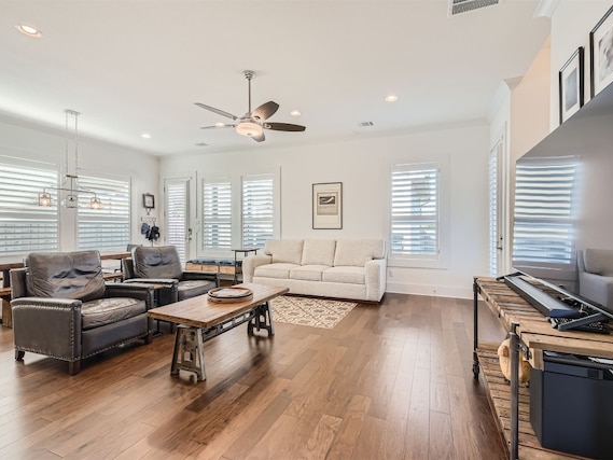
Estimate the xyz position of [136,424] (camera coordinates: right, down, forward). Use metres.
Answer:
(-1.00, 1.14, 1.79)

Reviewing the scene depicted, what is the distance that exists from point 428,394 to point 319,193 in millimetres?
4221

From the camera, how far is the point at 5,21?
2466 millimetres

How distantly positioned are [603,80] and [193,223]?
6859mm

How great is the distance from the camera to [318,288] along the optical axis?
4827 millimetres

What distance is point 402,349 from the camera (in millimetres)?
2842

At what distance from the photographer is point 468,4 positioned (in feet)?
7.23

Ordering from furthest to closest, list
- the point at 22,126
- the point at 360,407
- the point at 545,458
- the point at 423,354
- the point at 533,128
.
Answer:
the point at 22,126 → the point at 533,128 → the point at 423,354 → the point at 360,407 → the point at 545,458

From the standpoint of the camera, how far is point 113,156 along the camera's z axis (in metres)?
6.26

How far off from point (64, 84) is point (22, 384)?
126 inches

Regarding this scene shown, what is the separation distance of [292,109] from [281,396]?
3.57 m

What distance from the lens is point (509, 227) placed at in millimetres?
3387

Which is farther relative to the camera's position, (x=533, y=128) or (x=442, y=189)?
(x=442, y=189)

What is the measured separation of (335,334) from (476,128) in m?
3.89

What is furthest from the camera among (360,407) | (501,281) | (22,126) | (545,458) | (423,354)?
(22,126)

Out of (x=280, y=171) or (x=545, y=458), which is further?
(x=280, y=171)

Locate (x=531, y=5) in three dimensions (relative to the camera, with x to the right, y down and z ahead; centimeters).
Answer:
(168, -167, 225)

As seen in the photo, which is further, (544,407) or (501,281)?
(501,281)

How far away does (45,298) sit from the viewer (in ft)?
8.37

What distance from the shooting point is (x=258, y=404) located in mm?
1990

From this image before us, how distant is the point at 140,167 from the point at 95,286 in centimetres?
455

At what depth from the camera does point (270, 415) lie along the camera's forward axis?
6.15 feet

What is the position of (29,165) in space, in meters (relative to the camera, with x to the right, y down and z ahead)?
(-4.49, -1.05, 4.98)
